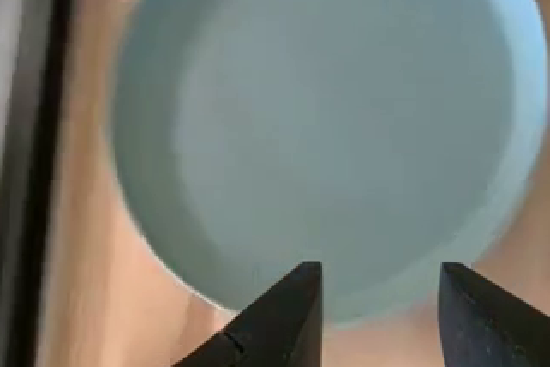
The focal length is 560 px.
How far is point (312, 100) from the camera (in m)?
0.240
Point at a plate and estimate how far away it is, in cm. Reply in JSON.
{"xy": [326, 84], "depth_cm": 23.9}
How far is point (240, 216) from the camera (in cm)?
24.7
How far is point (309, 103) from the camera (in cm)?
24.1
